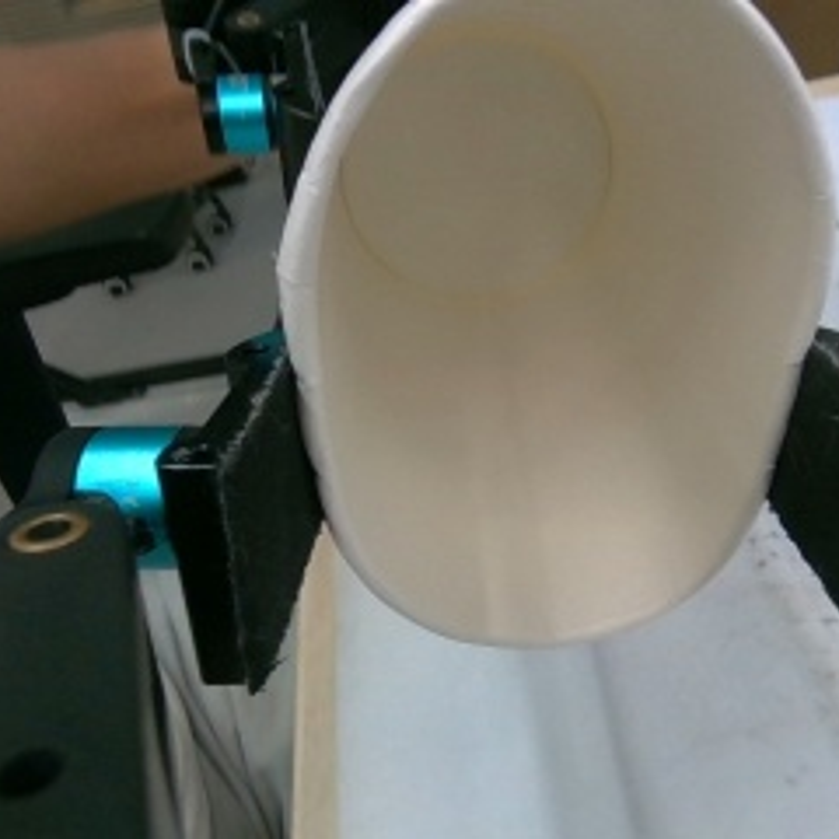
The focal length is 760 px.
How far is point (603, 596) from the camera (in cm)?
11.1
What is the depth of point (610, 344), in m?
0.144
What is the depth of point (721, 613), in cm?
23.8
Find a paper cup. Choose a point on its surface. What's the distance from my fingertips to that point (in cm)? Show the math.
Where the fingertips would meet: pixel (546, 462), depth ≈ 11.2 cm
Paper cup: pixel (561, 225), depth ≈ 16.0 cm
Forward = object depth − fingertip depth = 16.0 − 11.2 = 4.8 cm
Right of the fingertips ≈ 0.7 cm
Down from the fingertips ≈ -4.7 cm
Straight-line distance = √(forward² + right² + down²) = √(4.8² + 0.7² + (-4.7)²) = 6.8 cm
